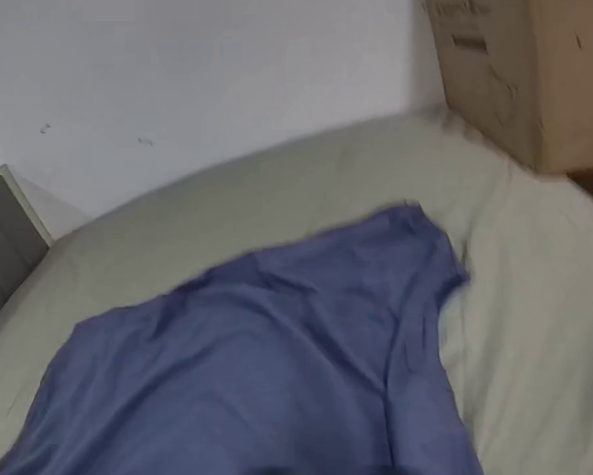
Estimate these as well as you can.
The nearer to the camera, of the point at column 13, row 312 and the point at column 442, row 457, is the point at column 442, row 457.
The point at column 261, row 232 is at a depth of 65cm.
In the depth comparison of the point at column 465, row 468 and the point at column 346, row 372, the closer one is the point at column 465, row 468.
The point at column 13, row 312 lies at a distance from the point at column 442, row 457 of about 113cm.
